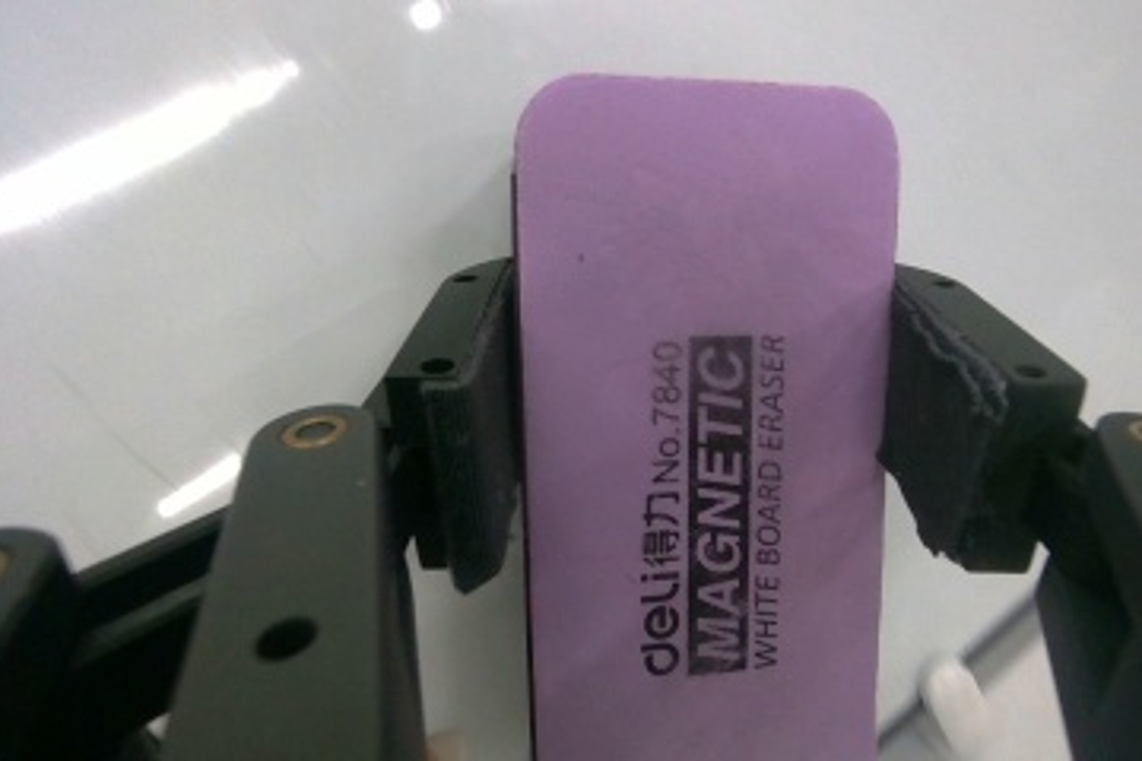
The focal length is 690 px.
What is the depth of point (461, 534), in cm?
8.2
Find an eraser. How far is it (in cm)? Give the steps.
Location: (705, 201)
Edge pixels: (525, 418), (880, 418)
Span in pixels = 880 - 525 = 355 px
Actual span ≈ 5.3 cm
Distance from the camera = focal length × actual span / span in pixels = 690 × 5.3 / 355 = 10.3 cm
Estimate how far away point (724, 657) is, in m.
0.105
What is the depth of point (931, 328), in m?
0.093
